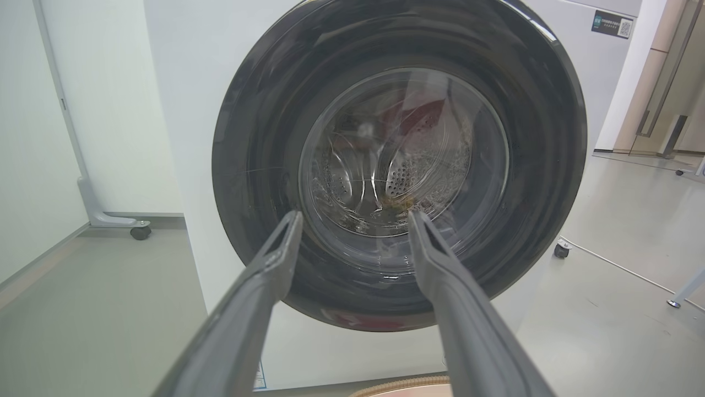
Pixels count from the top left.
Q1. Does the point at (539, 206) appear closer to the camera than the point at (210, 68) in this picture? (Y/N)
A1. N.

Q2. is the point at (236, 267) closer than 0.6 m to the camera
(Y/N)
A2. Y.

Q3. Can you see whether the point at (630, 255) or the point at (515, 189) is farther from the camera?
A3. The point at (630, 255).

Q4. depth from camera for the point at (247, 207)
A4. 0.345 m.

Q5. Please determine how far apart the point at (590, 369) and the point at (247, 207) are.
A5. 0.943 m.

